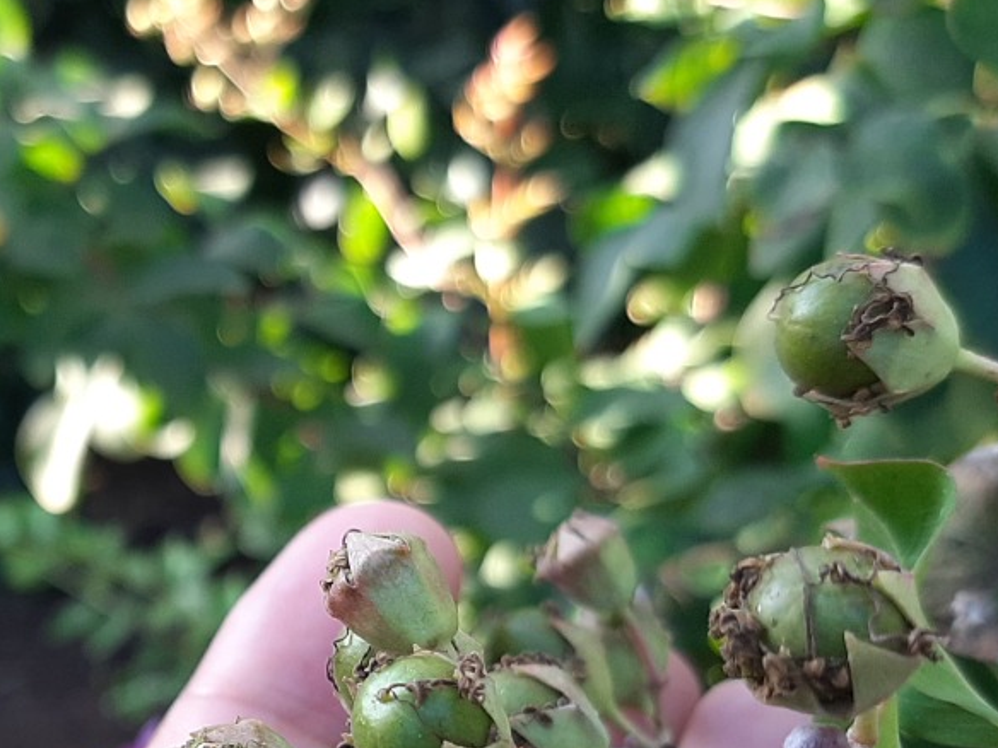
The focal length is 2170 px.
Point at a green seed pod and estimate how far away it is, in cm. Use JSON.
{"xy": [822, 629], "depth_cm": 13.2}
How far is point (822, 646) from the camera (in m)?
0.132
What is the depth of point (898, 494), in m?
0.149
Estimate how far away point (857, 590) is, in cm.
13.3
